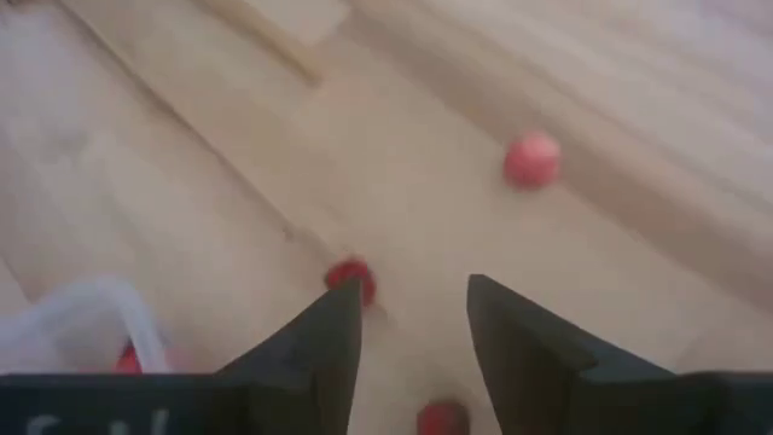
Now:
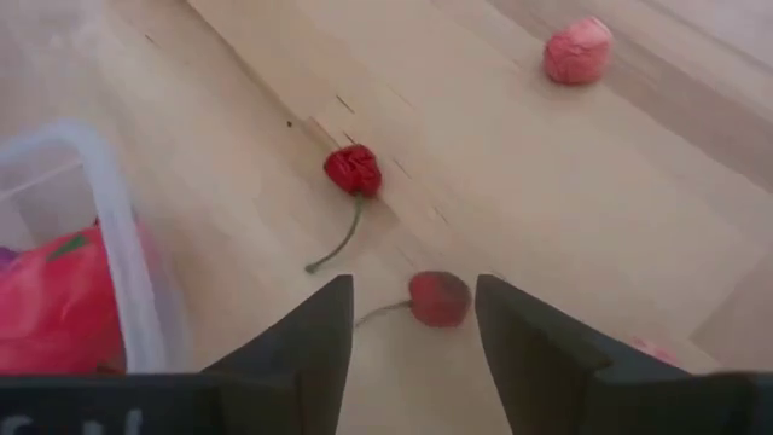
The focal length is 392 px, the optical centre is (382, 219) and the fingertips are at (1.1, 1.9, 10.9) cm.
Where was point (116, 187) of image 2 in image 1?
[144, 315]
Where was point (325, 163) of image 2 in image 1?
[326, 275]
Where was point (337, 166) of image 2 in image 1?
[337, 281]
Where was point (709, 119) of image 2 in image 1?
[643, 212]
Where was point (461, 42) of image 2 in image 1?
[433, 150]
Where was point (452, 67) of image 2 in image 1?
[426, 174]
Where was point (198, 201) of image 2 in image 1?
[214, 314]
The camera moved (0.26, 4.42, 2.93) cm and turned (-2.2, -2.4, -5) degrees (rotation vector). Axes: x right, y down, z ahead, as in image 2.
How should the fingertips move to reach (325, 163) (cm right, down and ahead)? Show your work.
Same point in image 1: (326, 275)
Lens distortion: small
With the camera's turn undone = (326, 275) rotated by (2.2, 2.4, 5) degrees = (339, 255)
Parallax in y = 255 − 163 = 92 px
Pixels from centre = 255 − 219 = 36 px
Depth = (focal length × move down − pixels from centre × move ahead) ÷ parallax = (392 × 4.42 − 36 × 2.93) ÷ 92 = (1732.64 − 105.48) ÷ 92 = 1627.16 ÷ 92 = 17.7 cm
Right of the camera = (x − centre x) × depth ÷ focal length = (325 − 382) × 17.7 ÷ 392 = -2.6 cm
Down from the camera = (y − centre y) × depth ÷ focal length = (163 − 219) × 17.7 ÷ 392 = -2.5 cm
Offset = (right, down, depth) − fingertips = (-2.6, -2.5, 17.7) − (1.1, 1.9, 10.9) = (-3.7, -4.4, 6.8) cm
Between the fingers? no
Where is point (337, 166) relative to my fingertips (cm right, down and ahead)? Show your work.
Same point in image 1: (337, 281)
Lens distortion: small
With the camera's turn undone = (337, 281) rotated by (2.2, 2.4, 5) degrees = (349, 262)
Parallax in y = 262 − 166 = 96 px
Pixels from centre = 262 − 219 = 43 px
Depth = (focal length × move down − pixels from centre × move ahead) ÷ parallax = (392 × 4.42 − 43 × 2.93) ÷ 96 = (1732.64 − 125.99) ÷ 96 = 1606.65 ÷ 96 = 16.7 cm
Right of the camera = (x − centre x) × depth ÷ focal length = (337 − 382) × 16.7 ÷ 392 = -1.9 cm
Down from the camera = (y − centre y) × depth ÷ focal length = (166 − 219) × 16.7 ÷ 392 = -2.3 cm
Offset = (right, down, depth) − fingertips = (-1.9, -2.3, 16.7) − (1.1, 1.9, 10.9) = (-3.0, -4.2, 5.8) cm
Between the fingers? no
